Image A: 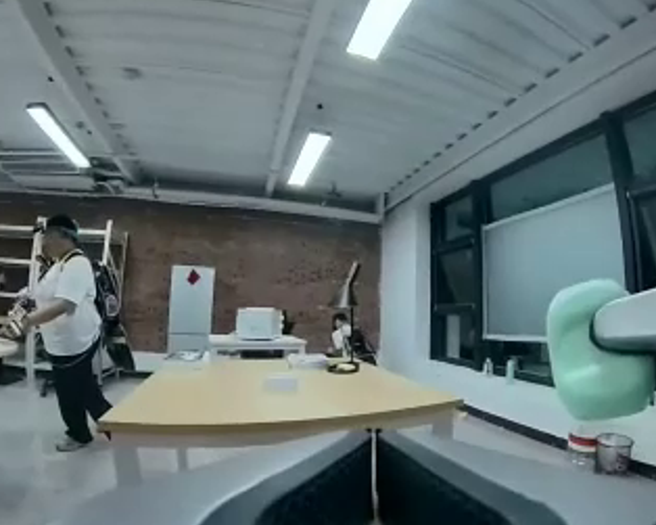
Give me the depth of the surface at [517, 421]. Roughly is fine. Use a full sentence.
The camera sees the surface at [517, 421] at a depth of 2.4 m.
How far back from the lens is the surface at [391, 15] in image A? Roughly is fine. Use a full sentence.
The estimated depth of the surface at [391, 15] in image A from the camera is 1.4 m.
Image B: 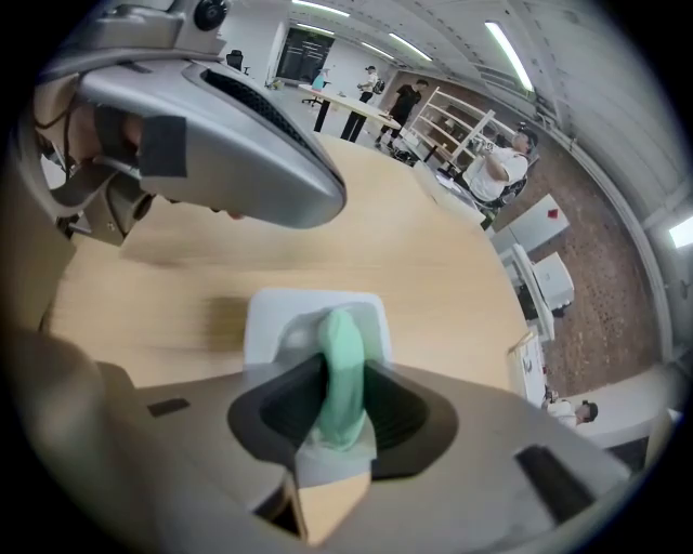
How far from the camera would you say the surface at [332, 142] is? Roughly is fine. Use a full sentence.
The surface at [332, 142] has a depth from the camera of 0.3 m.
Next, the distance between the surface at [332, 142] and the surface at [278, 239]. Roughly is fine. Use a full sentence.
A straight line from the surface at [332, 142] to the surface at [278, 239] would be 0.3 m long.
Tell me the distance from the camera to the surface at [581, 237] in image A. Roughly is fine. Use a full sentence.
Seen from the camera, the surface at [581, 237] in image A lies at a depth of 2.2 m.
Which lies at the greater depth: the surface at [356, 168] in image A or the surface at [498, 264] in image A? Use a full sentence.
Comparing the surface at [498, 264] in image A and the surface at [356, 168] in image A, the more distant object is the surface at [356, 168] in image A.
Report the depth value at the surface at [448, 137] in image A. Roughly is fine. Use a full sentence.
Looking through the camera, the surface at [448, 137] in image A is about 3.2 m away.
